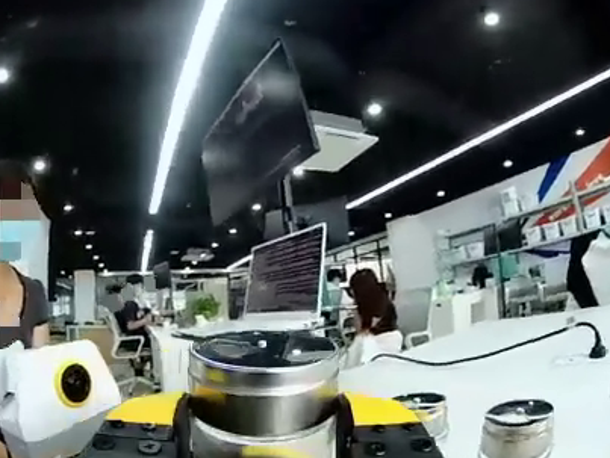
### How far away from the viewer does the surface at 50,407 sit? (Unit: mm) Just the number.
100

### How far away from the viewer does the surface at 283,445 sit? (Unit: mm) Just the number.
87

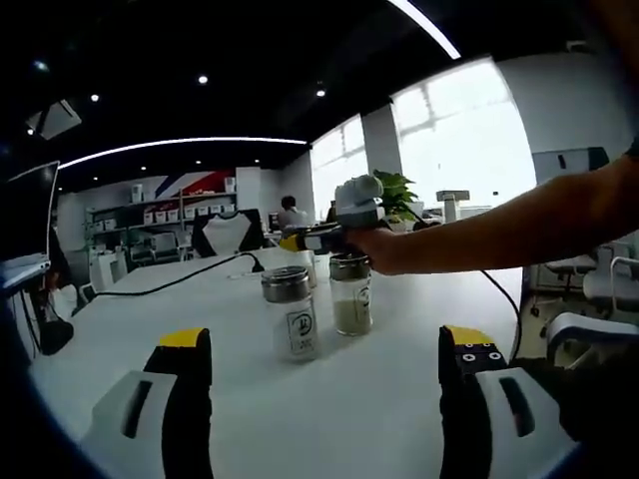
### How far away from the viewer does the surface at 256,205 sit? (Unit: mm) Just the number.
5008

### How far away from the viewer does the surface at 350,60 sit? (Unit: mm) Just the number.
1904

